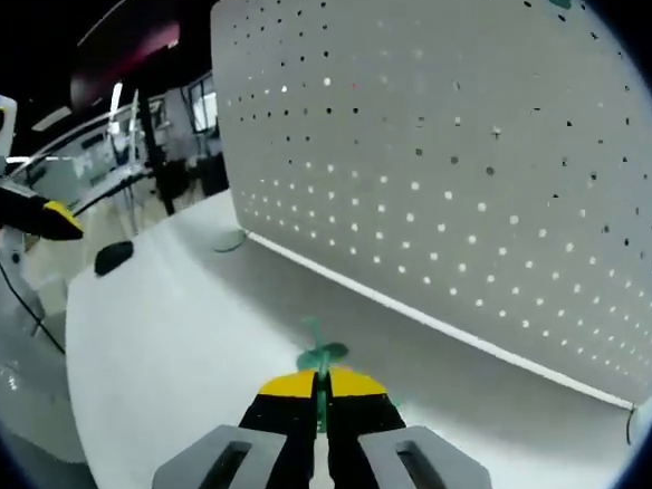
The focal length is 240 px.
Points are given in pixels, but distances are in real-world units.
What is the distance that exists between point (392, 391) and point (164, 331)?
23.8 cm

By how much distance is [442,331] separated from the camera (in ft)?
0.656

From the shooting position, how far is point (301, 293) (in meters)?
0.255

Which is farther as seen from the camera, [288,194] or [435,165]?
[288,194]

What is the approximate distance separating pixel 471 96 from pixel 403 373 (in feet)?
0.695

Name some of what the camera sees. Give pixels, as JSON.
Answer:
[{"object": "small translucent green plastic hook", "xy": [322, 362]}]

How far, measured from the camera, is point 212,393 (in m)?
0.153

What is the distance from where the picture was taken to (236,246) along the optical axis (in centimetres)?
33.9

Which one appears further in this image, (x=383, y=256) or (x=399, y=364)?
(x=383, y=256)

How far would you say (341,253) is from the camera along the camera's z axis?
247 millimetres

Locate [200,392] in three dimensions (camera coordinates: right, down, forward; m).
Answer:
(-0.108, 0.125, 0.152)

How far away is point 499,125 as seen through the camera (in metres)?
0.102

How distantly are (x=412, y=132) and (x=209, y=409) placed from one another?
0.858 ft

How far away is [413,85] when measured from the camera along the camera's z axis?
0.125 meters

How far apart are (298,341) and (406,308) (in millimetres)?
113

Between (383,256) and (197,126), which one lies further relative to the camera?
(197,126)

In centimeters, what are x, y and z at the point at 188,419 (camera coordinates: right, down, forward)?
(-11.3, 14.1, 12.9)

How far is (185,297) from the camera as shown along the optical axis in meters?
0.250
